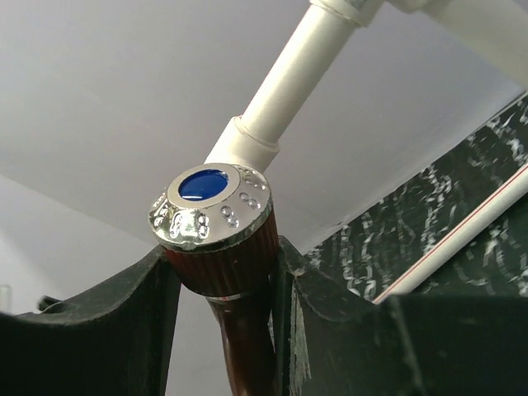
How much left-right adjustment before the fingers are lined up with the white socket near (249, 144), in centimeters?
Probably 1.1 centimeters right.

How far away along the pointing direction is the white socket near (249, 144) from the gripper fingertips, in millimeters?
Still 66 millimeters.

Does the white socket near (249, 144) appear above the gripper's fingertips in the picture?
Yes.

